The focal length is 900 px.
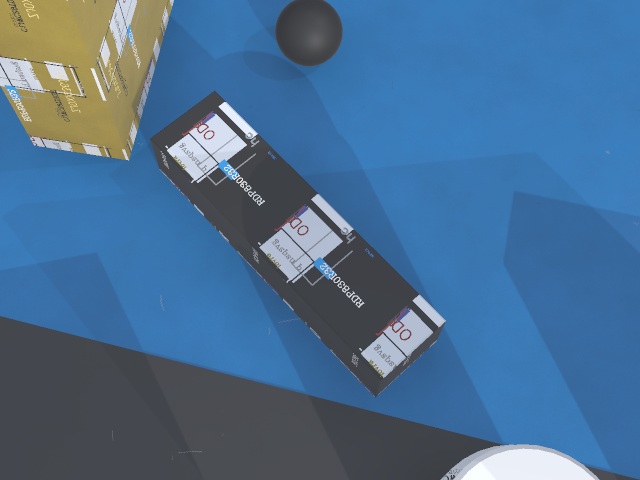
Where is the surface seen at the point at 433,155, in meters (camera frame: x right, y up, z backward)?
(0.066, 0.049, -0.522)

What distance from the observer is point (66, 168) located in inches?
20.26

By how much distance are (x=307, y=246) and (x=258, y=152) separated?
0.060 meters

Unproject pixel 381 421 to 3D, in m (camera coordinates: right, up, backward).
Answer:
(0.031, -0.093, -0.461)

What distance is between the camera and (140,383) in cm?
46.6

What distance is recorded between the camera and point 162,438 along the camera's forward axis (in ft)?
1.494

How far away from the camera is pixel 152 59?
53.2 cm

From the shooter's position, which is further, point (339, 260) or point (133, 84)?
point (133, 84)

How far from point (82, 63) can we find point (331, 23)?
15.3 centimetres

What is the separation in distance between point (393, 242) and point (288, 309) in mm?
70

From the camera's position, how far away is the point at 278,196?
0.469 m

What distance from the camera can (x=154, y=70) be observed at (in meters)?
0.541

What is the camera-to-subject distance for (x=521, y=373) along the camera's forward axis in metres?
0.472

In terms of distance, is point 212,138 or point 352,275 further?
point 212,138

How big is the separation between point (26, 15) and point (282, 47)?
165mm

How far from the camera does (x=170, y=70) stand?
54.1cm
